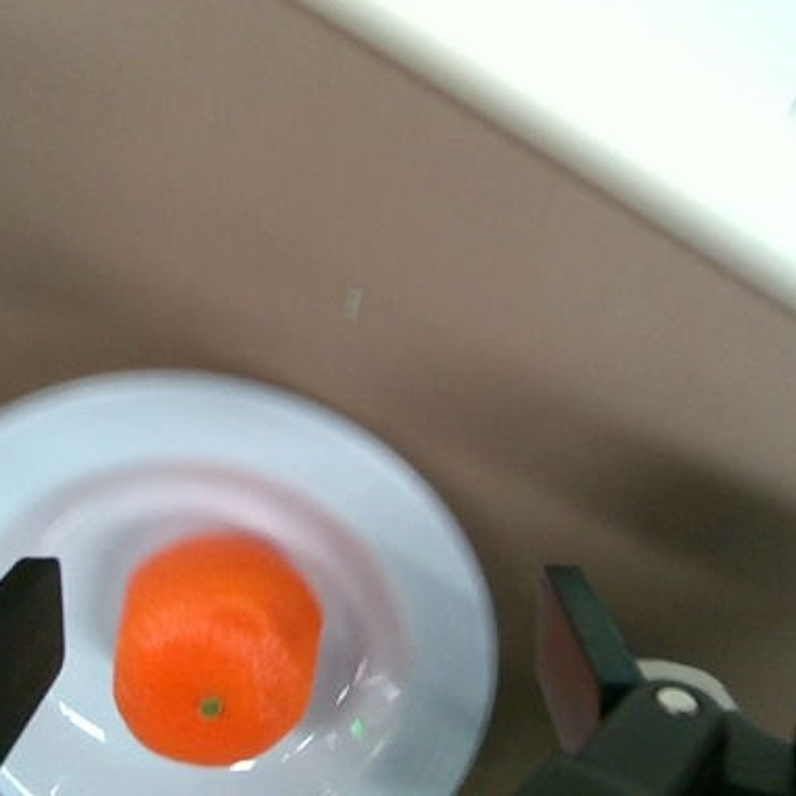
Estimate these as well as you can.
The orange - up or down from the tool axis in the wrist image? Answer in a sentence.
In my own camera frame, to point at the orange I have to go down.
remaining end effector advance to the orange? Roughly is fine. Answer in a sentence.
Measured along the approach axis, the fingertips are short of the orange by 9 cm.
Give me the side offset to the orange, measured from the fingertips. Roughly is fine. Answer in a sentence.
Relative to the jaws, the side-to-side position of the orange is 3 cm left.
